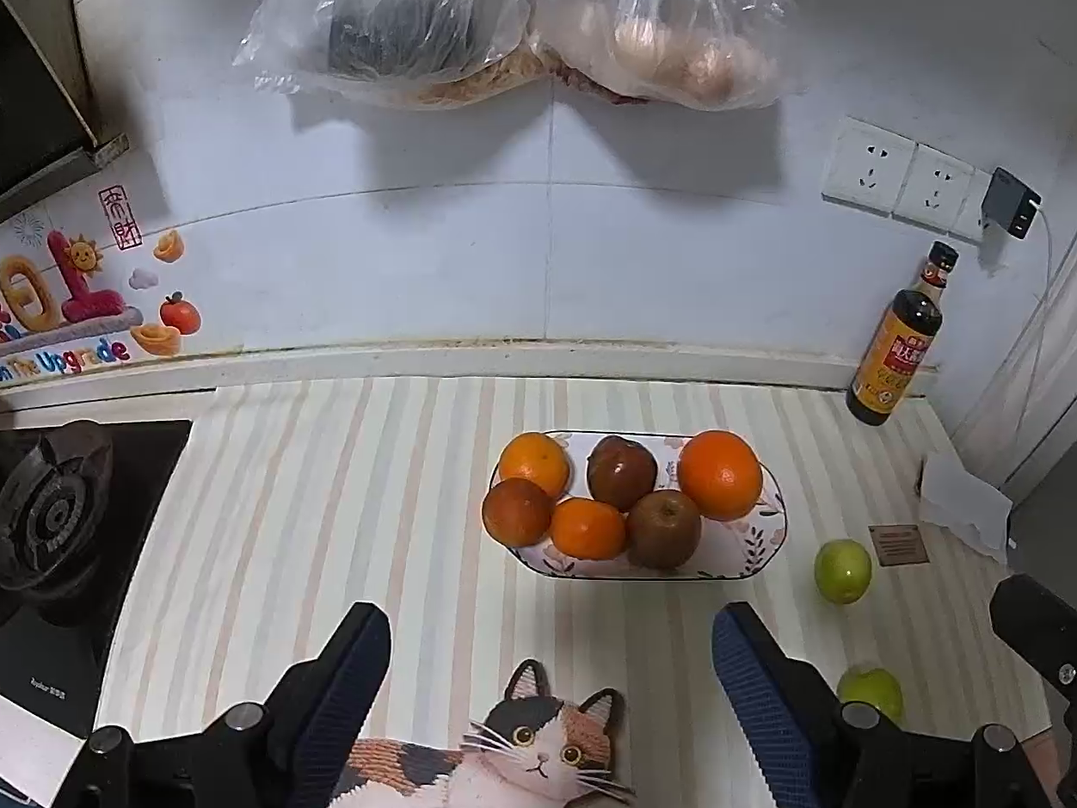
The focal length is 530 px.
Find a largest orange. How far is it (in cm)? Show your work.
Position in the image: (718, 470)
Edges: (689, 439), (751, 509)
Size in the image = sqrt((751 - 689)^2 + (509 - 439)^2) = 94 px
Physical size: about 8.3 cm
Depth = focal length * physical size / size in the image = 530 * 8.3 / 94 = 46.8 cm
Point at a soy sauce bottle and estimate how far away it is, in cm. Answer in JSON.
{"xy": [905, 334], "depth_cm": 47.1}
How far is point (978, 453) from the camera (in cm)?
54.3
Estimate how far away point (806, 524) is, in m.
0.49
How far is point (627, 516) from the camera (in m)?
0.43
